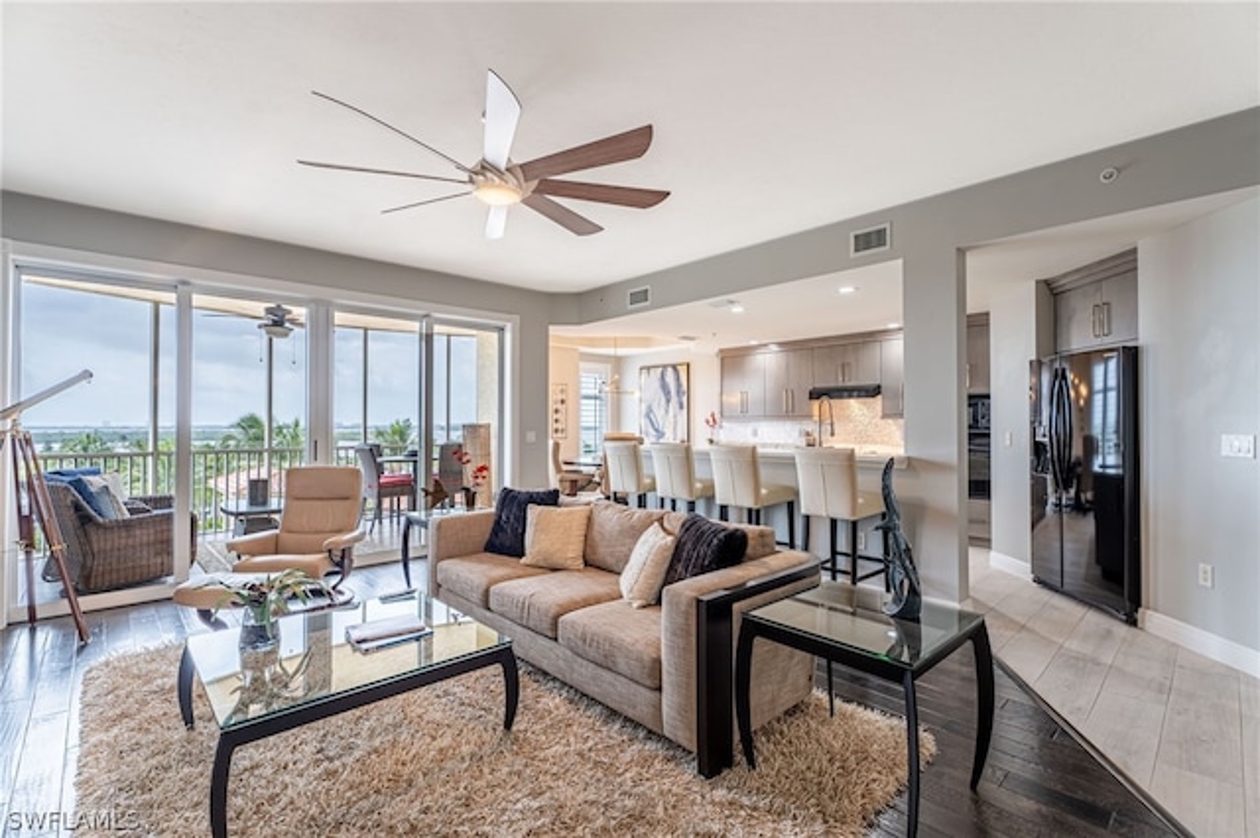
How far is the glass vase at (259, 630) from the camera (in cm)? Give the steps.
Edge pixels: (260, 603), (260, 651)
Actual size ~ 19.5 cm
Size in the image = 651 - 603 = 48 px
Focal length ~ 570 px
Distance = focal length * actual size / size in the image = 570 * 19.5 / 48 = 231.6 cm
